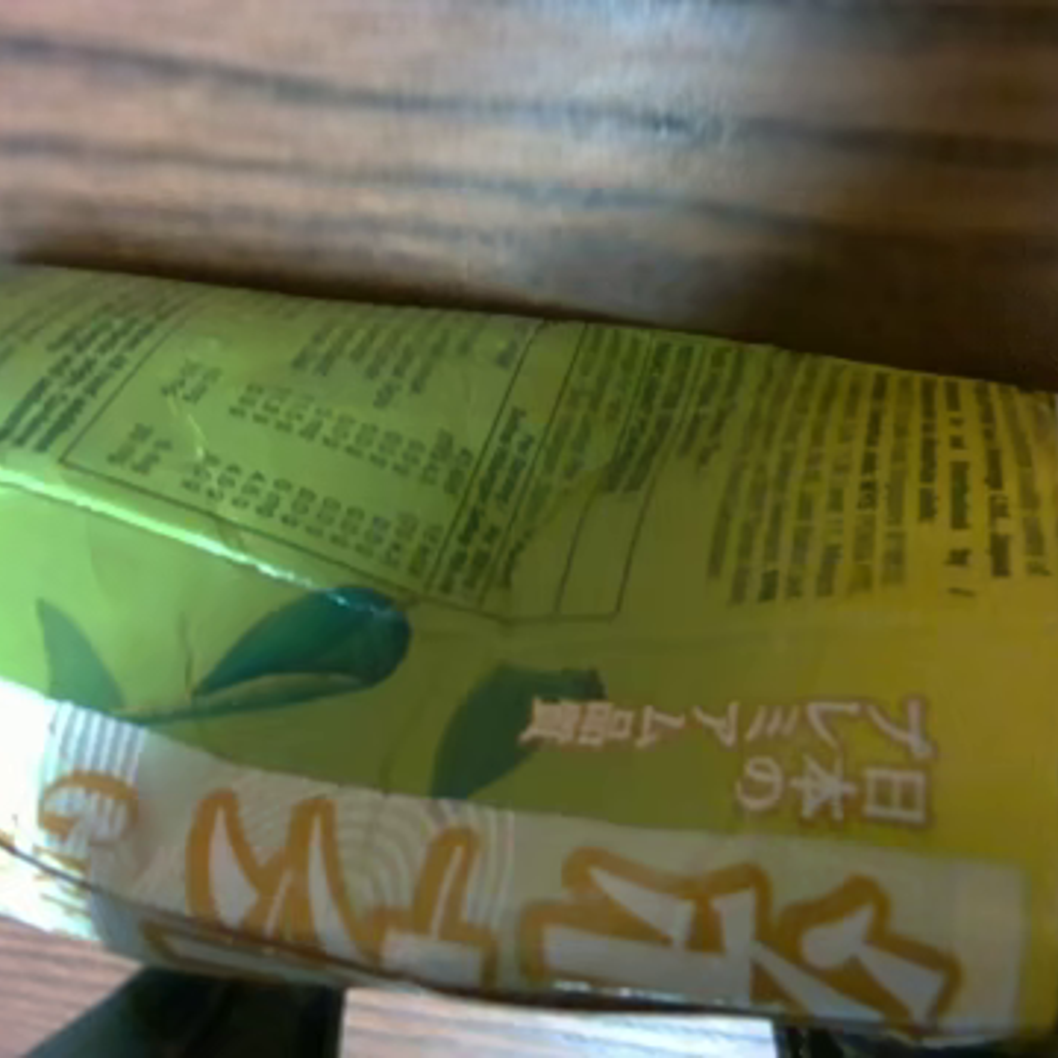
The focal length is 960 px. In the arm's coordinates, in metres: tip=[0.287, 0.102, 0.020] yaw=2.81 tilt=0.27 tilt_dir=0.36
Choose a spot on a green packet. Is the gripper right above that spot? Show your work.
Green packet: pixel (465, 650)
Going straight down, the gripper lands at: (601, 678)
Offset right in the picture: about -0.002 m
Offset up in the picture: about 0.040 m
Picture right, in the arm's axes = (cos(yaw), sin(yaw)) = (cos(2.81), sin(2.81)) = (-0.946, 0.326)
Picture up, in the arm's axes = (-sin(yaw), cos(yaw)) = (-0.326, -0.946)
Move = offset right * picture right + offset up * picture up = -0.002 * (-0.946, 0.326) + 0.040 * (-0.326, -0.946) = (-0.011, -0.038) m
Goal = tip + move = (0.287, 0.102) + (-0.011, -0.038) = (0.276, 0.064) m
Length of the move = sqrt((-0.011)^2 + (-0.038)^2) = 0.040 m
Lined up (within 0.02 m)? 0.040 >= 0.02, so no
